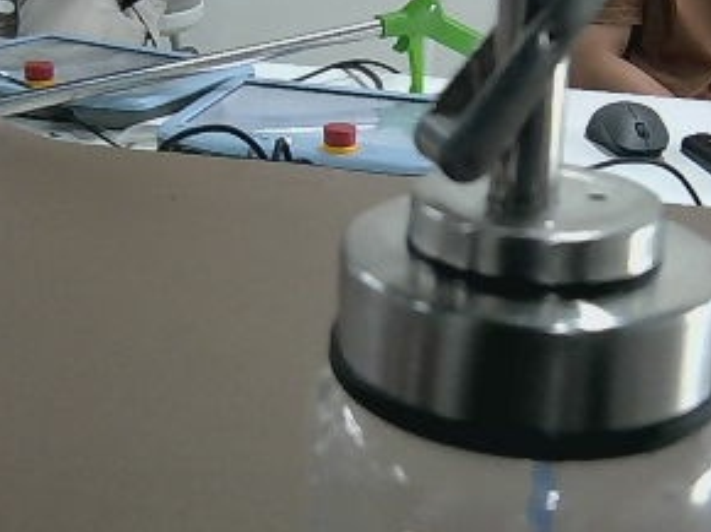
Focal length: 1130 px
### How far do you reckon the spot at column 104, row 481 is from the spot at column 525, row 383, in centimeters? Tell me briefly.
Around 28.0cm, point to point.

### What's the depth of the spot at column 239, row 69 in this frame, in centimeters? Tell me briefly.
Maybe 120.9cm.

### Is the spot at column 702, row 452 farther from the camera than the spot at column 104, row 481? Answer yes or no.
no

### nearer the camera? the spot at column 327, row 322 or the spot at column 430, row 415
Tell me briefly.
The spot at column 430, row 415, it seems.

### Given 20cm, is the spot at column 145, row 520 nearer the camera than that? Answer yes or no.
no

### Depth estimate for the spot at column 525, row 383, please. Give it in centimeters. Tell me briefly.
The camera is 12.8cm from the spot at column 525, row 383.

